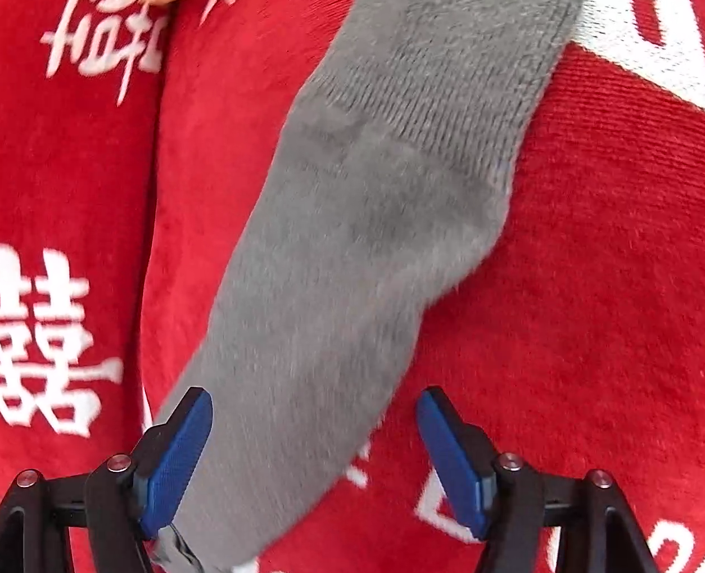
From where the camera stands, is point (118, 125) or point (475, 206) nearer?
point (475, 206)

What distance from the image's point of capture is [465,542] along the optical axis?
100 mm

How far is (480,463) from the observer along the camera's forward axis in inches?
2.87

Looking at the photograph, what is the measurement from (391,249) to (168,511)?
10.6 centimetres

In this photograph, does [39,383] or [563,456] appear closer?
[563,456]

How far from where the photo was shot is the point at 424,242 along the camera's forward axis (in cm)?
11.3

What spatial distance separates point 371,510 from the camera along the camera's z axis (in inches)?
5.03

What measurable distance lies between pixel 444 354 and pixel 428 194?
5.3 centimetres

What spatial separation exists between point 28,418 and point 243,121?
367 millimetres

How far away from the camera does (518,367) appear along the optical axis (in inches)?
3.85

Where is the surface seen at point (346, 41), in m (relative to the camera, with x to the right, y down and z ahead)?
(0.000, -0.099, 0.116)

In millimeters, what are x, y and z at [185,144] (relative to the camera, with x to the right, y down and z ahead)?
(-121, -108, 222)

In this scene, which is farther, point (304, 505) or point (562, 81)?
point (304, 505)

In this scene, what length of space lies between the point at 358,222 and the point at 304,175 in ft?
0.114

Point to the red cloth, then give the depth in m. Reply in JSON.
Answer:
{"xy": [604, 285], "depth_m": 0.081}

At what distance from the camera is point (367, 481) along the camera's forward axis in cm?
13.0

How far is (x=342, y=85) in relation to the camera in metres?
0.119

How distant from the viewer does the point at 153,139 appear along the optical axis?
0.925 ft
